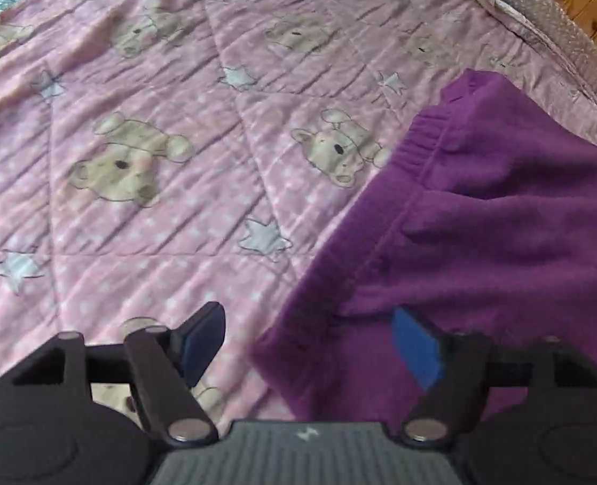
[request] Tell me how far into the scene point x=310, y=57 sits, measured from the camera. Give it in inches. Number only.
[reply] 11.3
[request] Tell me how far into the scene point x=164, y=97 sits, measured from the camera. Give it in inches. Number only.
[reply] 9.1
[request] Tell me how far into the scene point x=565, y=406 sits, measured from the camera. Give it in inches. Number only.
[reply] 2.3
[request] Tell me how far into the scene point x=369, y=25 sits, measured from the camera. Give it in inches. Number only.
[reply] 13.2
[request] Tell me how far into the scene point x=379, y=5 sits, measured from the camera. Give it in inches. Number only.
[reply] 14.1
